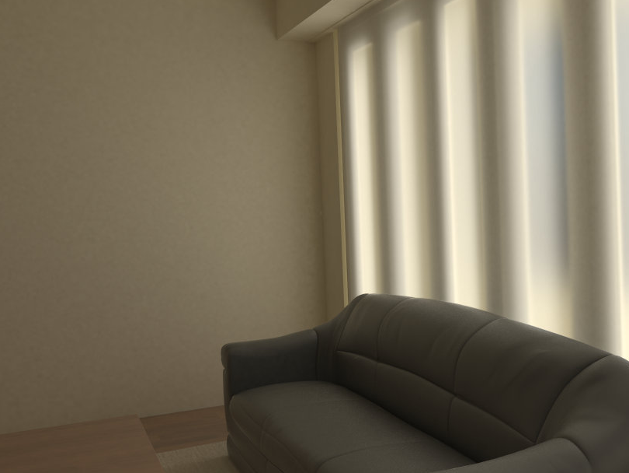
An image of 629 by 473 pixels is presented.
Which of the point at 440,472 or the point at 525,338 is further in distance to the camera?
the point at 525,338

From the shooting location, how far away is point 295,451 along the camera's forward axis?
278 cm

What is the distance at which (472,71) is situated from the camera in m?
3.25

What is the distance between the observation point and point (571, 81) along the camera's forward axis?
2644 mm

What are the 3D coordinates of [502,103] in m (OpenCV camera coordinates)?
(0.84, -0.59, 3.05)

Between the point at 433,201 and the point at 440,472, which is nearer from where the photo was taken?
the point at 440,472

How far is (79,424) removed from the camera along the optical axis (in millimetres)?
3070

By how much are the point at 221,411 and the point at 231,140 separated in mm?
1890

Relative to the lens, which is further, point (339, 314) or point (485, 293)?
point (339, 314)

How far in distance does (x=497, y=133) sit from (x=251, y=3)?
2528mm

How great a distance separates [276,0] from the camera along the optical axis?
16.2 ft

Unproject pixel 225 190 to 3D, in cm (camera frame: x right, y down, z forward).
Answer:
(-63, -32, 489)

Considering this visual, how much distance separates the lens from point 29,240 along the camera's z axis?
443 cm

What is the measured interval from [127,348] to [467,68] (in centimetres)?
289

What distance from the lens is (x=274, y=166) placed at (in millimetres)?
5016

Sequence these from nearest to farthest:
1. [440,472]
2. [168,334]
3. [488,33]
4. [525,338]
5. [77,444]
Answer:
[440,472]
[525,338]
[77,444]
[488,33]
[168,334]

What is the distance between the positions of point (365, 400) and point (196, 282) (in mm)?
1879

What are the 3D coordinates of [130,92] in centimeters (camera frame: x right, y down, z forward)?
(-124, -97, 463)

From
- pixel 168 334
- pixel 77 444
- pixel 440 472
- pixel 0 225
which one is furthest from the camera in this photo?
pixel 168 334

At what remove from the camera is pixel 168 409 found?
4.80 m

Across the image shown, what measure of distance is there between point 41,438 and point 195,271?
2.04 metres

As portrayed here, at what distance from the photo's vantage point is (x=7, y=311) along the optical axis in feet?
14.4

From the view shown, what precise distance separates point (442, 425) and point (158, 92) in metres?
3.01
